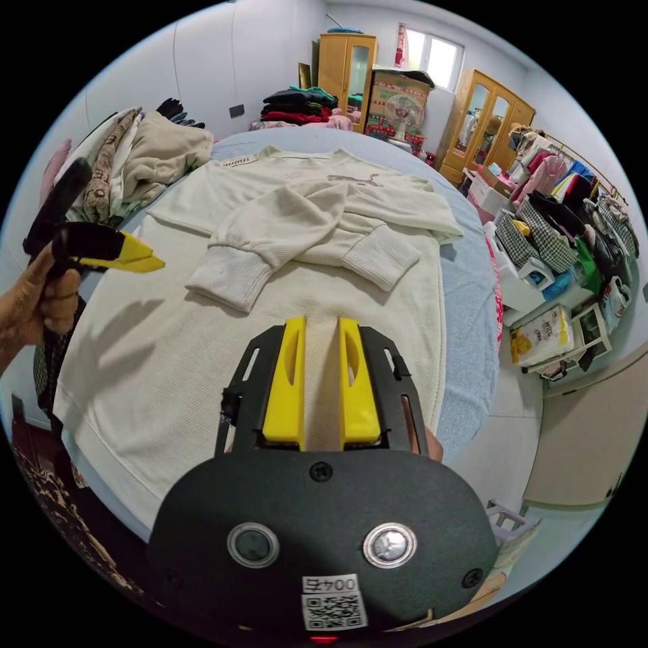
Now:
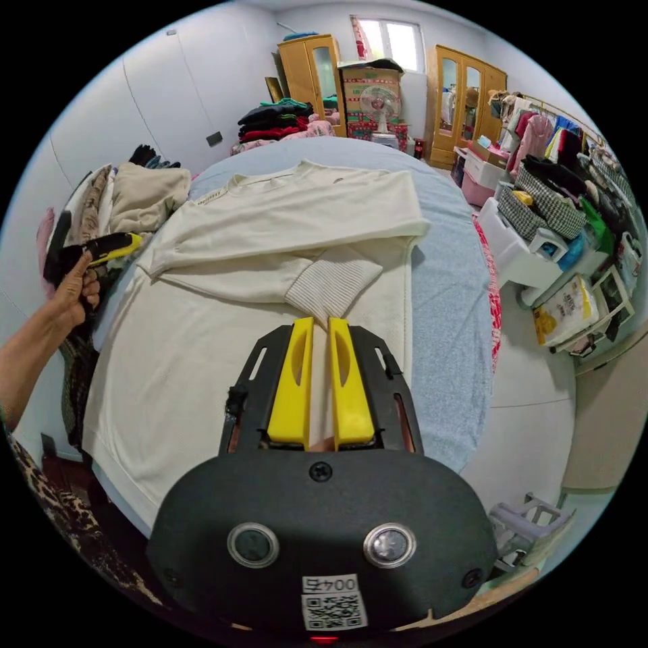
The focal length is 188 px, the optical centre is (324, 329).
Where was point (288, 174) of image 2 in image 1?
[324, 158]
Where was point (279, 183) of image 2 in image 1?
[316, 164]
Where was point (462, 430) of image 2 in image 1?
[479, 395]
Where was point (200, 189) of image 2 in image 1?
[223, 153]
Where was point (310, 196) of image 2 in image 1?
[350, 183]
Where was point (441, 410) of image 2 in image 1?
[465, 376]
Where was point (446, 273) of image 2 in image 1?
[465, 272]
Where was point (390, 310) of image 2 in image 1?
[427, 291]
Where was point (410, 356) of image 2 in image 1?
[444, 329]
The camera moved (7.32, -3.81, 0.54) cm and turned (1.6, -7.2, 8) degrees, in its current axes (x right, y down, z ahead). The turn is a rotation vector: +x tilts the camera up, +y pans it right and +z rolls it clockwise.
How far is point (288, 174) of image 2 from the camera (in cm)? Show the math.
In image 1: (324, 158)
Lens distortion: too large to triangulate
Estimated depth: about 36.5 cm
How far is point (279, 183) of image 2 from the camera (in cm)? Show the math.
In image 1: (316, 164)
Lens distortion: too large to triangulate
Estimated depth: about 33.9 cm
